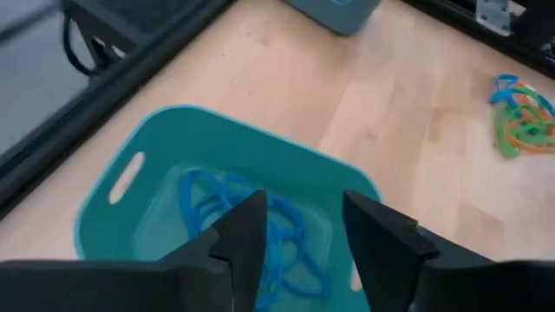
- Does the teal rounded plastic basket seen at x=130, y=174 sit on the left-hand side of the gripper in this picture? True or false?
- True
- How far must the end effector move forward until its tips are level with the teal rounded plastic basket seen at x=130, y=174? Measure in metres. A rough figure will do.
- 0.06 m
